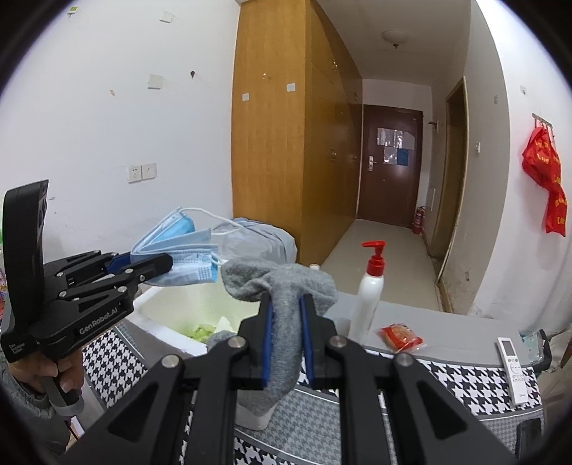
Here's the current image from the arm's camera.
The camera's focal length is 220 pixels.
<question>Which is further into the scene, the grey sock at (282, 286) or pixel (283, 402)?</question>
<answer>pixel (283, 402)</answer>
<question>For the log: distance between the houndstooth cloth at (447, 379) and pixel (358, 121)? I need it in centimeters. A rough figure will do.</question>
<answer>342</answer>
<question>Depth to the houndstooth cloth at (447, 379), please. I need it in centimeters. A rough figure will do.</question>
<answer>25</answer>
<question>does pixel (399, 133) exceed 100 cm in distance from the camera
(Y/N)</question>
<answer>Y</answer>
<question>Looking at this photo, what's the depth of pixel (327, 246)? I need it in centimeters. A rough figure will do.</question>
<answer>228</answer>
